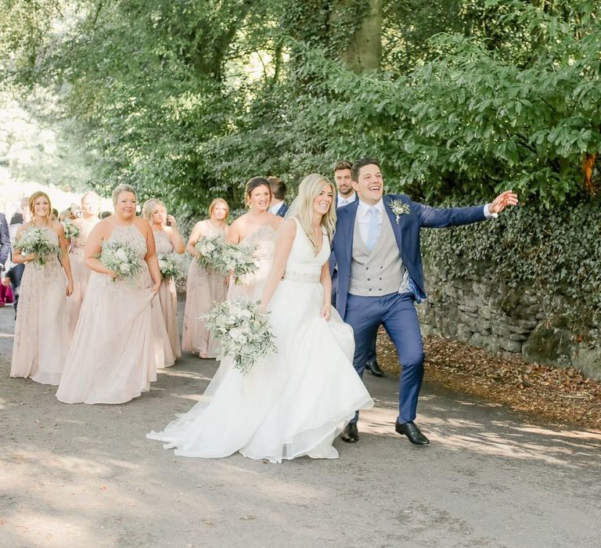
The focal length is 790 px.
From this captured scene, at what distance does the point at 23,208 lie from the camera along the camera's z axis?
14.7 meters

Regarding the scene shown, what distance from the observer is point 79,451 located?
641 cm

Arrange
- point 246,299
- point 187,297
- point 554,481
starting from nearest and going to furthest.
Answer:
1. point 554,481
2. point 246,299
3. point 187,297

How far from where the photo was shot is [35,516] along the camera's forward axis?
489 cm

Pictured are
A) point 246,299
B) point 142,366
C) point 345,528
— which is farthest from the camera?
point 142,366

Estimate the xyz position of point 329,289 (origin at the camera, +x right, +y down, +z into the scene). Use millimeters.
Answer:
(254, 136, 7004)

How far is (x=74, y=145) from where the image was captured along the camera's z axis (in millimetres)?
30016

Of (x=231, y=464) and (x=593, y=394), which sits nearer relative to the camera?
(x=231, y=464)

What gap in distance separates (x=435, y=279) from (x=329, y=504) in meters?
8.27

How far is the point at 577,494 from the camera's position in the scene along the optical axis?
542 centimetres

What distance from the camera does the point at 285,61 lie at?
64.8 feet

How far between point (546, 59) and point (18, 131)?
53.3m

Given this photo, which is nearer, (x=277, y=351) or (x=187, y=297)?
(x=277, y=351)

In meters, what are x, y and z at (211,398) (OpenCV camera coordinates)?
(-0.79, 1.10, 7.00)

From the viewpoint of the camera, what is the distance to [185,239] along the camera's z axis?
86.3ft

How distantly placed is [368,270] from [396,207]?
603 mm

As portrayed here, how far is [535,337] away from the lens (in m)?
10.4

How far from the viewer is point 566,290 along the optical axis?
9688 millimetres

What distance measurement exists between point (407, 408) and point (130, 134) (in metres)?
15.7

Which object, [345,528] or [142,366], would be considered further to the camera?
[142,366]

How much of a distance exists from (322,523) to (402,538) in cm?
51

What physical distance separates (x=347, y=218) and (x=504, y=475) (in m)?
2.49

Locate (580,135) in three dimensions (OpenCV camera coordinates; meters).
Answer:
(2.49, -1.23, 7.01)
